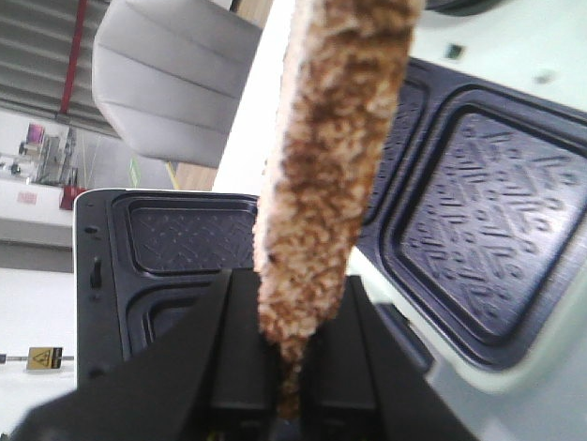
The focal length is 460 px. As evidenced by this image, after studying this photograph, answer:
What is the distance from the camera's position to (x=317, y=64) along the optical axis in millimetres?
63

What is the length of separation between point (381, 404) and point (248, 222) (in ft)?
1.045

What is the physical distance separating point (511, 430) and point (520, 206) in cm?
14.0

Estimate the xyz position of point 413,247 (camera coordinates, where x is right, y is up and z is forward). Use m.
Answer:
(0.077, -0.017, 0.298)

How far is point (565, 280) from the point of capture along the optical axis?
21.0 centimetres

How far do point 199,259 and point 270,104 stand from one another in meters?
0.374

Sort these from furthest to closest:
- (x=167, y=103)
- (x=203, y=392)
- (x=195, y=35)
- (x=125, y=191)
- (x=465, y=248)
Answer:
(x=167, y=103)
(x=195, y=35)
(x=125, y=191)
(x=465, y=248)
(x=203, y=392)

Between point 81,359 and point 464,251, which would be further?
point 464,251

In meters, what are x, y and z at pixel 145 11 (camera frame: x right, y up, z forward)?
(-0.395, 0.557, 1.214)

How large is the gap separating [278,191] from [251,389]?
3.3 cm

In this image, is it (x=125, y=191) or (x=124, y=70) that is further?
(x=124, y=70)

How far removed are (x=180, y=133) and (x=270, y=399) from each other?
1.352m

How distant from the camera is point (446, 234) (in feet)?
0.909

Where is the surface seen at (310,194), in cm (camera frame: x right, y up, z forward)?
(0.3, 0.4, 7.3)

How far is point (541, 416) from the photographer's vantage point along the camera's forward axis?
26.9cm

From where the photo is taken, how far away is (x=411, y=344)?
0.272m

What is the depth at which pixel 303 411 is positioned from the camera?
0.269 ft

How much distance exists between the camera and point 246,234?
37.0cm

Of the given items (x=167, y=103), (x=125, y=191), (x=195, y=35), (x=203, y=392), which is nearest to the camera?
(x=203, y=392)

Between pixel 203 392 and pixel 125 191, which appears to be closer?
pixel 203 392

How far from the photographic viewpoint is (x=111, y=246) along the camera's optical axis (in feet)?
0.997

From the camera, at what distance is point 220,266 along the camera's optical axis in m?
0.320

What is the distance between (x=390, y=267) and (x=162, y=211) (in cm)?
18.2
